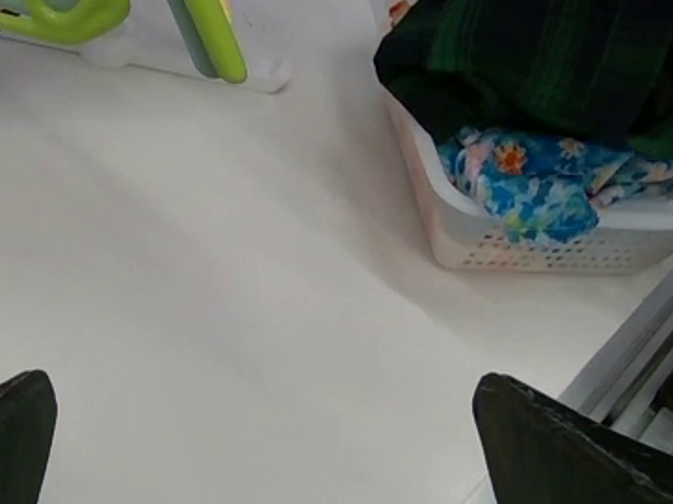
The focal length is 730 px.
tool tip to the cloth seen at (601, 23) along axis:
32.5 cm
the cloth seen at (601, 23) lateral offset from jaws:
right 19.2 cm
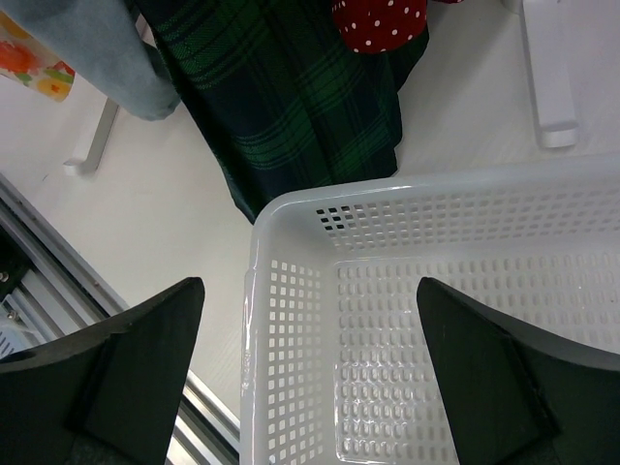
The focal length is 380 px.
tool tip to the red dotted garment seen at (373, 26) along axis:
15.0 cm
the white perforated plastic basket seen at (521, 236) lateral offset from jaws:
right 18.1 cm
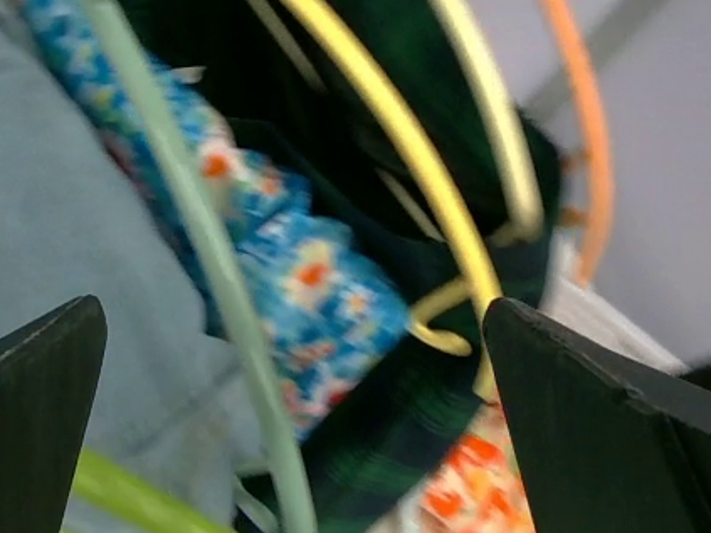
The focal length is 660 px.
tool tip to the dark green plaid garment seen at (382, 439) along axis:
9.7 cm
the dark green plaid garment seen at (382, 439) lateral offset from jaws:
right 5.0 cm
